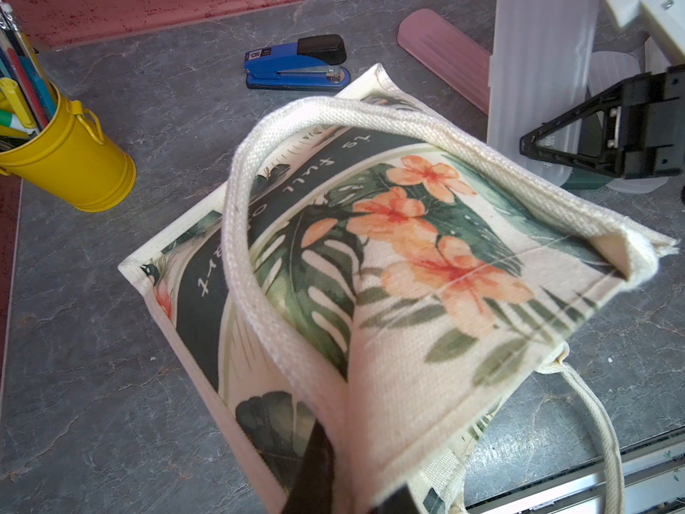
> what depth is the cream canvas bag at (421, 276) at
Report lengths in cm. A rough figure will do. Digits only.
9
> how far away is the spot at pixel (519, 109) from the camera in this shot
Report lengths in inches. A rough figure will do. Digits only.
11
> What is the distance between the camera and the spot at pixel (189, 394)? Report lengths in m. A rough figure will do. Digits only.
0.32
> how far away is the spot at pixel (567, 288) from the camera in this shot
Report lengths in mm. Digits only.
94
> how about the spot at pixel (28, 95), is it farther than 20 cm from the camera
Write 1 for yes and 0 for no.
1
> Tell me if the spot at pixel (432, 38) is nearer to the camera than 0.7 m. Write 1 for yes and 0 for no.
1
